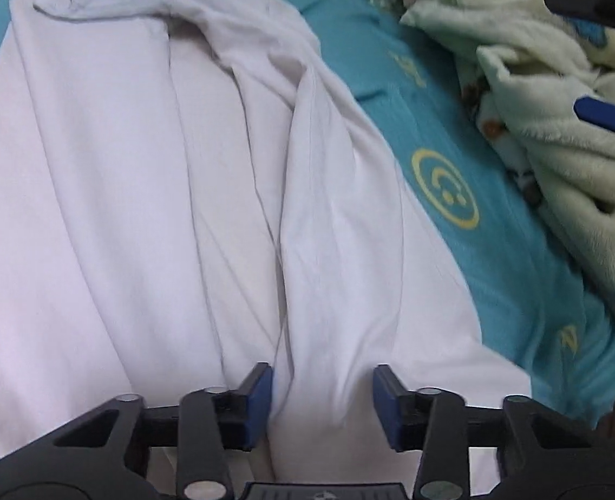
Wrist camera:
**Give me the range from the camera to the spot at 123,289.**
0.144 m

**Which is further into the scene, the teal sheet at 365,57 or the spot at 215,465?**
The teal sheet at 365,57

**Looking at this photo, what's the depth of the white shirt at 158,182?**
0.172 m

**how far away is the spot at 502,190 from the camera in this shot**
0.370 m

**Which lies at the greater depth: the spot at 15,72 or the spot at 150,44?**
The spot at 150,44

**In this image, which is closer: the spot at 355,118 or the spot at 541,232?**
The spot at 355,118

